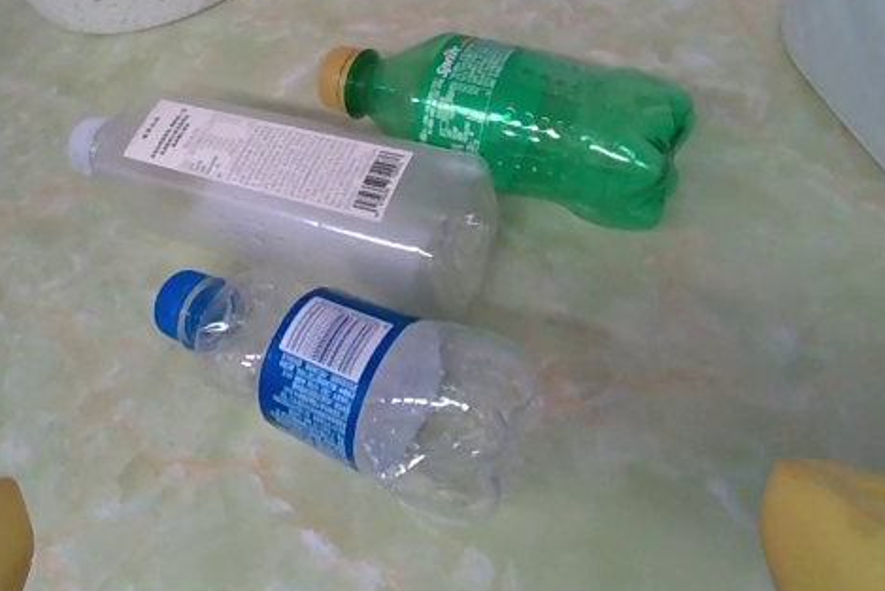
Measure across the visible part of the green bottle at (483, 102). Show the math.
Real size ~ 15.8 cm
Edges: (330, 52), (674, 165)
Apparent size = sqrt((674 - 330)**2 + (165 - 52)**2) = 362 px
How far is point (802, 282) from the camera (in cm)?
27.9
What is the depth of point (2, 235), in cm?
38.9
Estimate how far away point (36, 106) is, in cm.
43.8
